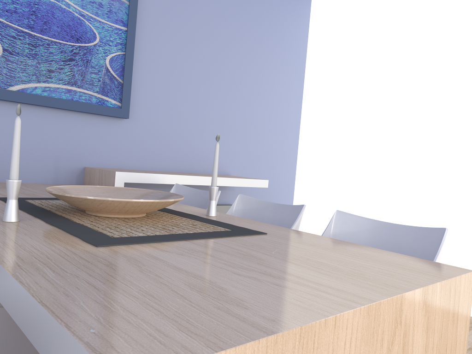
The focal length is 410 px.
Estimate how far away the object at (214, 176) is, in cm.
171.6
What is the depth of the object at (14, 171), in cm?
120.7
